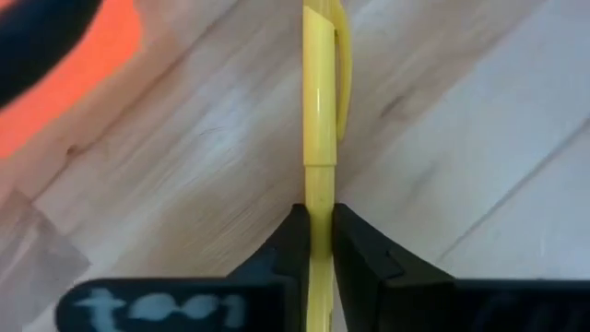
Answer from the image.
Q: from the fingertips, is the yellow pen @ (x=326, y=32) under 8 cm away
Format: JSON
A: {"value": true}
